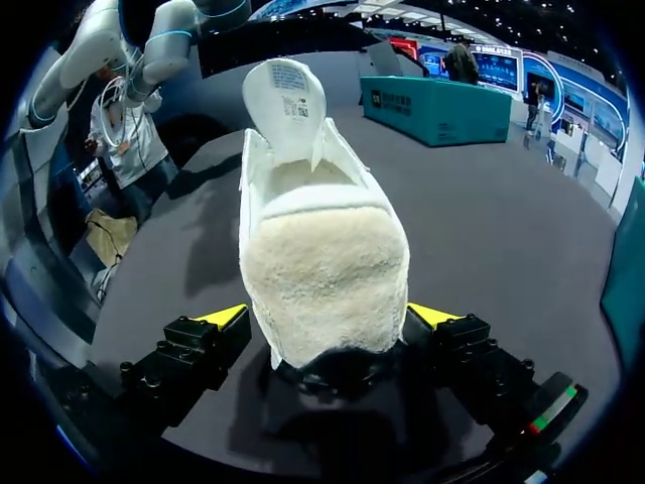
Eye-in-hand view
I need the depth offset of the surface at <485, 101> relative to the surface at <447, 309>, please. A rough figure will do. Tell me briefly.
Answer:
Relative to the surface at <447, 309>, the surface at <485, 101> is further back by 17cm.
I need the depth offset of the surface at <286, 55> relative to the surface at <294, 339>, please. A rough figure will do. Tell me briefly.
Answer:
Relative to the surface at <294, 339>, the surface at <286, 55> is further back by 170cm.
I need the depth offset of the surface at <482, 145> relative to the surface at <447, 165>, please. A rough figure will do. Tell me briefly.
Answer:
Relative to the surface at <447, 165>, the surface at <482, 145> is further back by 7cm.
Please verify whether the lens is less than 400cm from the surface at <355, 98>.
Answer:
yes
